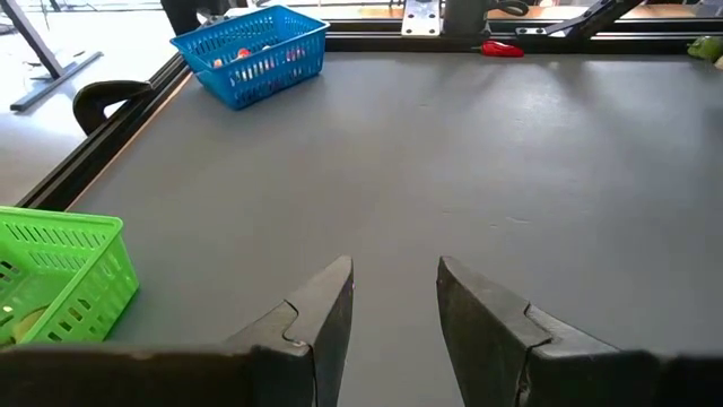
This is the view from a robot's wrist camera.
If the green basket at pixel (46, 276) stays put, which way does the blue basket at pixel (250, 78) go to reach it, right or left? left
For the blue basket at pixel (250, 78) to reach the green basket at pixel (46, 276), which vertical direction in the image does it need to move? down
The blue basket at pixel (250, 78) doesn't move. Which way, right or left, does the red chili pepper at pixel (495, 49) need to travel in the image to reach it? left
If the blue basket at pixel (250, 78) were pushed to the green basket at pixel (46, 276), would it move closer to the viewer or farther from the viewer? closer
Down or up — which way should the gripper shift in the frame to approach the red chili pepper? up
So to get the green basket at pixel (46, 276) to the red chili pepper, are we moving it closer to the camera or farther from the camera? farther
